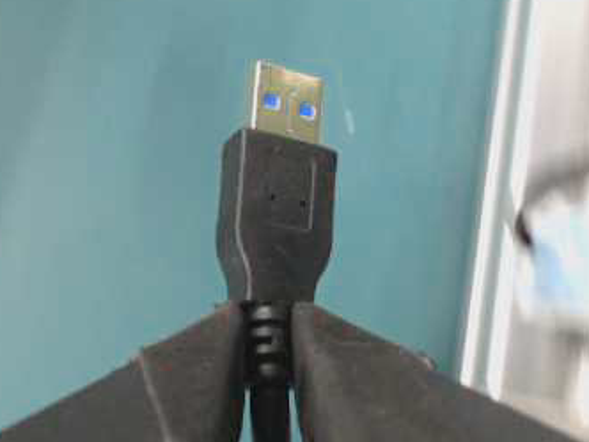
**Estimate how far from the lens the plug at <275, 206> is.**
about 16.5 cm

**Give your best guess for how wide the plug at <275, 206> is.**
about 1.6 cm

